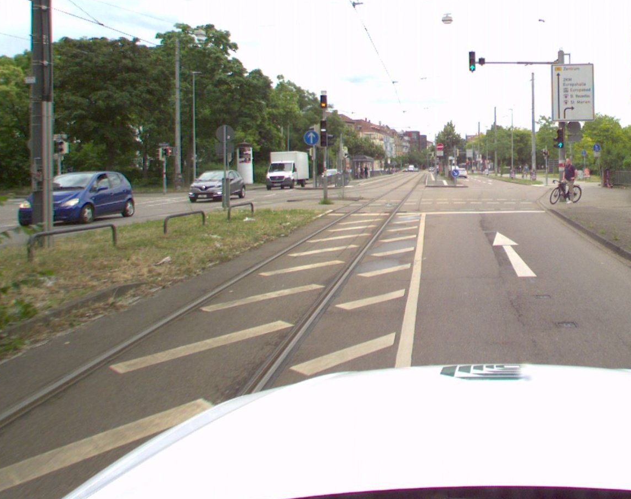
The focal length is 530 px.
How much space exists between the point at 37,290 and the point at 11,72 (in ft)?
152

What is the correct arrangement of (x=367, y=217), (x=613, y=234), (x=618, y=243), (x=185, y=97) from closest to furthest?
(x=618, y=243), (x=613, y=234), (x=367, y=217), (x=185, y=97)

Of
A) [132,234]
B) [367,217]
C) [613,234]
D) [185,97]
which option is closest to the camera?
[613,234]

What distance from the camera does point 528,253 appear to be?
851cm

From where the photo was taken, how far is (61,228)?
32.2 feet

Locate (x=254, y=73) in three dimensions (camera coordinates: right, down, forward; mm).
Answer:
(-4381, -13293, 42577)

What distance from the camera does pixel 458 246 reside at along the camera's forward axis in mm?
9779

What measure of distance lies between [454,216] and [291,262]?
24.9ft

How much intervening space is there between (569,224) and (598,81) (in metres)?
10.8

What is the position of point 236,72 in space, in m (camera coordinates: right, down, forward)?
(-5.55, -13.01, 41.66)

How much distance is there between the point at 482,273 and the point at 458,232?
4.49 metres

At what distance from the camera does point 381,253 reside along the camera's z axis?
9299 millimetres

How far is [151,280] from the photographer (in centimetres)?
784

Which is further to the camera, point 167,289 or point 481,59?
point 481,59

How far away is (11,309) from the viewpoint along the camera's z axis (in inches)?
231

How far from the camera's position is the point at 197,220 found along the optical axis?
15.9 m

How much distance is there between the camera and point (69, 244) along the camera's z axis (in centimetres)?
1174

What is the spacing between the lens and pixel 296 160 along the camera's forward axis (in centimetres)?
4540

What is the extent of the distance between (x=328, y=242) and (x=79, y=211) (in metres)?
10.0

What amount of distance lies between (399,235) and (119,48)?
120 feet

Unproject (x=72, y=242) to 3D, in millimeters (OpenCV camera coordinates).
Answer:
(-4411, -254, 12302)

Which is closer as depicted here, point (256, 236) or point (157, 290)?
point (157, 290)

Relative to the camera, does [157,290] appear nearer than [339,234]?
Yes
